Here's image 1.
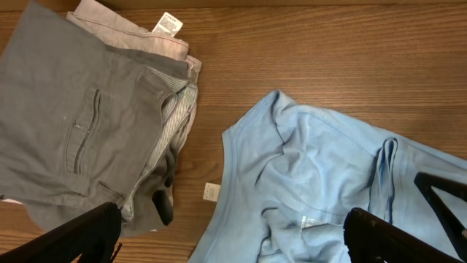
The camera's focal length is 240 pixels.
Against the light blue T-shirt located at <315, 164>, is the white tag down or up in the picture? up
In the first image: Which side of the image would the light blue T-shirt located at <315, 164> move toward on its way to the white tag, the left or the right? left
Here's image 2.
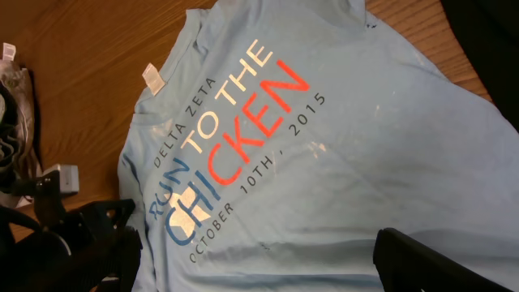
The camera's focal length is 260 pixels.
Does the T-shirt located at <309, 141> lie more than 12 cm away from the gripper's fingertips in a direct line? yes
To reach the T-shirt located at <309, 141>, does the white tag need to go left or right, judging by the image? right
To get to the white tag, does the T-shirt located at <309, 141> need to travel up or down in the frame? up
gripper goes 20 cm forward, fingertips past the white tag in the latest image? no
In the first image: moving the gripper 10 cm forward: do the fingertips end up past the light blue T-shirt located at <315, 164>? no
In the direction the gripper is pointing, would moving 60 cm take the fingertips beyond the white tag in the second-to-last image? yes
